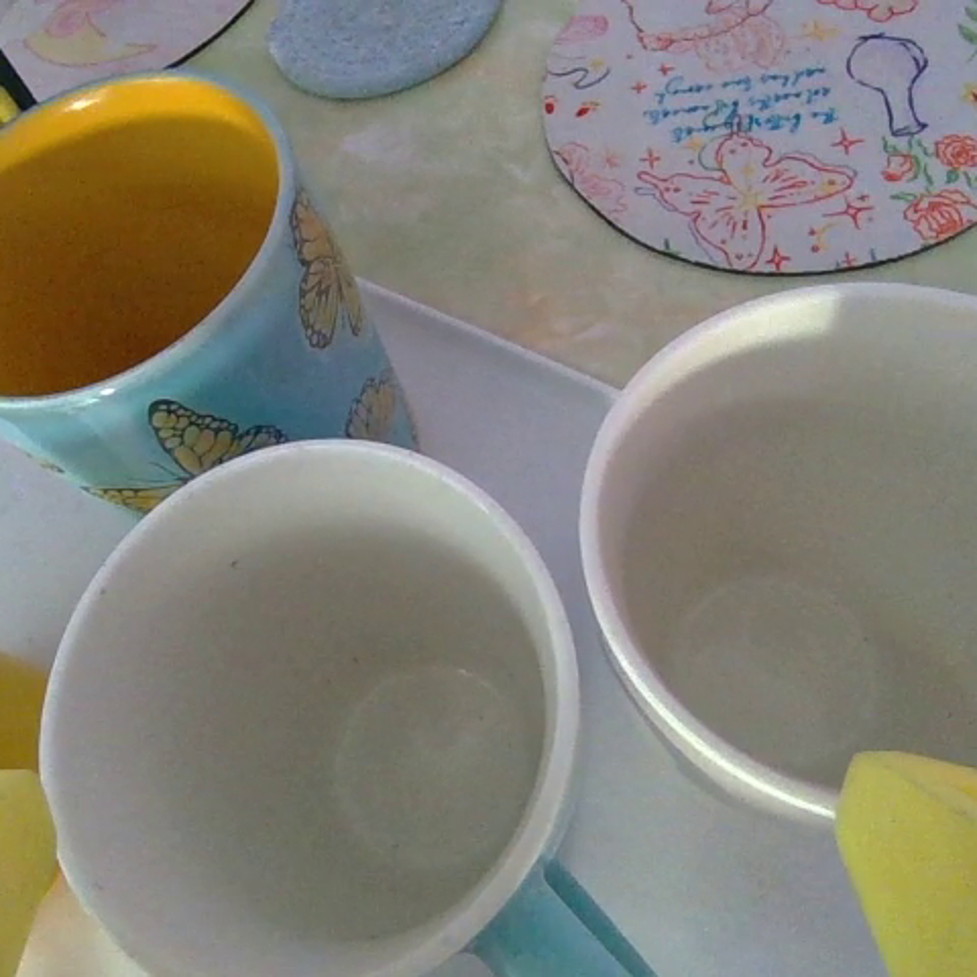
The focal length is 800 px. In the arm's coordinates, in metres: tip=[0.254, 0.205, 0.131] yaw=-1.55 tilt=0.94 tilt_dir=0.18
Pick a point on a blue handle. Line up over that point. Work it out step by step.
Blue handle: at (552, 931)
Spot straight below the gripper: (546, 856)
Error right in the picture ≈ 0.010 m
Error up in the picture ≈ -0.014 m
Picture right, in the arm's axes = (cos(yaw), sin(yaw)) = (cos(-1.55), sin(-1.55)) = (0.021, -1.000)
Picture up, in the arm's axes = (-sin(yaw), cos(yaw)) = (1.000, 0.021)
Move = error right × picture right + error up × picture up = 0.010 × (0.021, -1.000) + (-0.014) × (1.000, 0.021) = (-0.014, -0.010) m
New position = tip + move = (0.254, 0.205) + (-0.014, -0.010) = (0.240, 0.195) m
Distance to move = √((-0.014)² + (-0.010)²) = 0.017 m
Already lined up (within 0.02 m)? 0.017 < 0.02, so yes
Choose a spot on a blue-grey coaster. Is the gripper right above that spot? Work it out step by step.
Blue-grey coaster: at (338, 49)
Spot straight below the gripper: (546, 856)
Error right in the picture ≈ -0.060 m
Error up in the picture ≈ 0.315 m
Picture right, in the arm's axes = (cos(yaw), sin(yaw)) = (cos(-1.55), sin(-1.55)) = (0.021, -1.000)
Picture up, in the arm's axes = (-sin(yaw), cos(yaw)) = (1.000, 0.021)
Move = error right × picture right + error up × picture up = -0.060 × (0.021, -1.000) + 0.315 × (1.000, 0.021) = (0.314, 0.067) m
New position = tip + move = (0.254, 0.205) + (0.314, 0.067) = (0.568, 0.272) m
Distance to move = √(0.314² + 0.067²) = 0.321 m
Lined up (within 0.02 m)? 0.321 ≥ 0.02, so no
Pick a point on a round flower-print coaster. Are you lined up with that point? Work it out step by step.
Round flower-print coaster: at (764, 137)
Spot straight below the gripper: (546, 856)
Error right in the picture ≈ 0.096 m
Error up in the picture ≈ 0.224 m
Picture right, in the arm's axes = (cos(yaw), sin(yaw)) = (cos(-1.55), sin(-1.55)) = (0.021, -1.000)
Picture up, in the arm's axes = (-sin(yaw), cos(yaw)) = (1.000, 0.021)
Move = error right × picture right + error up × picture up = 0.096 × (0.021, -1.000) + 0.224 × (1.000, 0.021) = (0.226, -0.091) m
New position = tip + move = (0.254, 0.205) + (0.226, -0.091) = (0.480, 0.114) m
Distance to move = √(0.226² + (-0.091)²) = 0.244 m
Lined up (within 0.02 m)? 0.244 ≥ 0.02, so no
